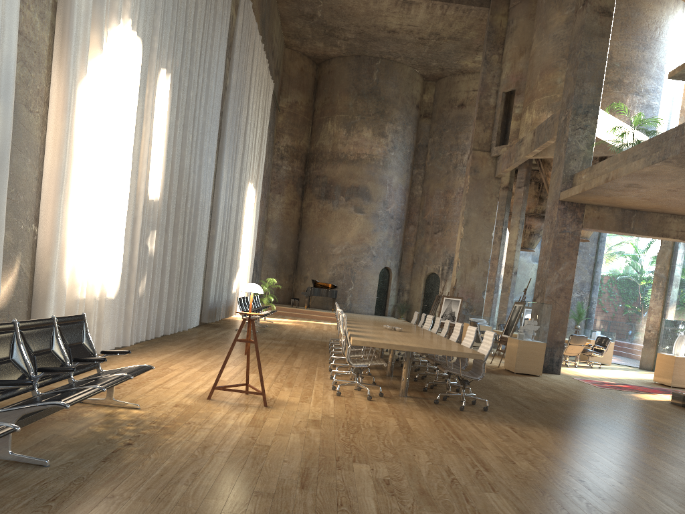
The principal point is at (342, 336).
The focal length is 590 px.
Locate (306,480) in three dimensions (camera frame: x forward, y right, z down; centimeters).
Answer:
(403, -25, 99)

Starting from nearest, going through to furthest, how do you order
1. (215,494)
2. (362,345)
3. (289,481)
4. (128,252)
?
(215,494), (289,481), (362,345), (128,252)

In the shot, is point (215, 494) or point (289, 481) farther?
point (289, 481)

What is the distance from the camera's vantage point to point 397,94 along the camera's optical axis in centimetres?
2612

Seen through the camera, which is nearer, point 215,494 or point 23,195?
point 215,494

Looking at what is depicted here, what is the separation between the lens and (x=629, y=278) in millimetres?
34148

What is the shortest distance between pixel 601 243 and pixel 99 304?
29016 millimetres

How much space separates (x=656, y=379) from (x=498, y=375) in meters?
4.97

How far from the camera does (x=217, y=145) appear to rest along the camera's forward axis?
14.6m

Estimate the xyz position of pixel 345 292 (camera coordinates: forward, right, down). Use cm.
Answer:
(2647, 14, -200)

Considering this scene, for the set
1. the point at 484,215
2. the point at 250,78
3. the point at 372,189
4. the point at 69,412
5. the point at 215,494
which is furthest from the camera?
the point at 372,189

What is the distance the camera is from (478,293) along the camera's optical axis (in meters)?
20.1

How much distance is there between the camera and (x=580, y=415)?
807cm

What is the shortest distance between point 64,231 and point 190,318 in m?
6.62

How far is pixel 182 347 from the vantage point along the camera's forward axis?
10257mm

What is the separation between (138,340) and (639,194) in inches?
383

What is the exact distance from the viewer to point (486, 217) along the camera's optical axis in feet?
65.4

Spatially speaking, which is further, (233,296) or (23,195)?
(233,296)

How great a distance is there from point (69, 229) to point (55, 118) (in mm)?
1175

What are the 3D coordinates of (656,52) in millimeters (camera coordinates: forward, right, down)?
(15545, 8305, -7506)

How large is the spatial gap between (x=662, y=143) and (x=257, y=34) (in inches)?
486

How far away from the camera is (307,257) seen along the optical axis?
2719 cm

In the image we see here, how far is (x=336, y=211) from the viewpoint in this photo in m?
26.3
